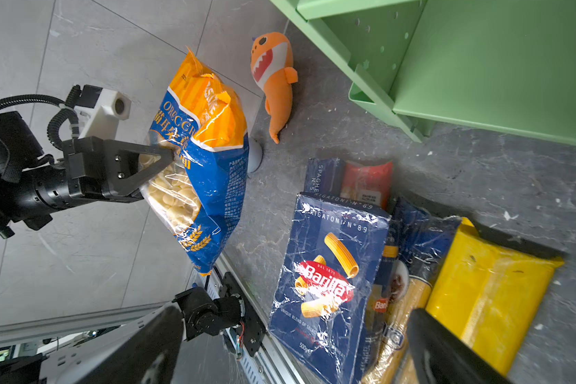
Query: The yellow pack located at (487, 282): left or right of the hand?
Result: Confirmed: right.
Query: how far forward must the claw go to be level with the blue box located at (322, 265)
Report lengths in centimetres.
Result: The blue box located at (322, 265) is 17.4 cm ahead.
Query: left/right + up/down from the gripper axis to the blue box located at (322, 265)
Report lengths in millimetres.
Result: Aligning the claw with the blue box located at (322, 265) in the end effector's frame takes 39 mm right and 146 mm down.
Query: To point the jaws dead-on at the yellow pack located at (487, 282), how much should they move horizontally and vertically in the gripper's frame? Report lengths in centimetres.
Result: The in-plane displacement from the gripper axis to the yellow pack located at (487, 282) amounts to 20.6 cm right and 10.9 cm down.
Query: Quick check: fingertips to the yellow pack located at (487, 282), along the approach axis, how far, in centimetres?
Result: 11.1 cm or so.
